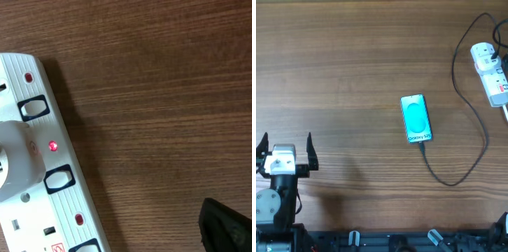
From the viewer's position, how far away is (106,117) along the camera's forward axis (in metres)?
0.17

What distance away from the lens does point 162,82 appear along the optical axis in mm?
174

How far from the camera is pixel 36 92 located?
0.530ft

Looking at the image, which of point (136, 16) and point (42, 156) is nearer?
point (42, 156)

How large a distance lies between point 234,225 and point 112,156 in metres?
0.11

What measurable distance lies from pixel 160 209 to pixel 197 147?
0.05m

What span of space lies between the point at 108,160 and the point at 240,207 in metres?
0.10

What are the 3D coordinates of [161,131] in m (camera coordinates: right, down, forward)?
(0.025, 0.004, 0.173)

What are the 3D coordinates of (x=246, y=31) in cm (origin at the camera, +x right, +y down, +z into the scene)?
(8.3, -6.6, 17.3)

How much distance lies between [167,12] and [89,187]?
14.6cm

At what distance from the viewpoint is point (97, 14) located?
17.9 cm

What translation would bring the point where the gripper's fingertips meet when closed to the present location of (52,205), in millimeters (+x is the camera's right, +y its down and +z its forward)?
(-36, 21, 58)

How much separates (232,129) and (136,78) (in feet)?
0.25

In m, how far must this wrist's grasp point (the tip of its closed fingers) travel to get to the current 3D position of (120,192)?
0.08

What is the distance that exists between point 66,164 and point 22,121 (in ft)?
0.15

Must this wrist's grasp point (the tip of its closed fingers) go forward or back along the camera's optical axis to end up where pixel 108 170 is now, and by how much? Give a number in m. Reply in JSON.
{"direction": "forward", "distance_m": 0.080}

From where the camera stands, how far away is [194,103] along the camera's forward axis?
6.79 inches

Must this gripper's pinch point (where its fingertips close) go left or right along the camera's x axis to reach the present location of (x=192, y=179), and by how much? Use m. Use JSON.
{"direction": "right", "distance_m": 0.062}

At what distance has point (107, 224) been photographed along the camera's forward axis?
6.81 inches

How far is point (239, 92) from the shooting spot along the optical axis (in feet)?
0.56

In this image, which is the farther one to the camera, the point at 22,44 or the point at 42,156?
the point at 22,44

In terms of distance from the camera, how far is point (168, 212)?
6.72 inches

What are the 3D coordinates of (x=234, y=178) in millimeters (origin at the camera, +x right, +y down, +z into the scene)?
(74, 37, 169)
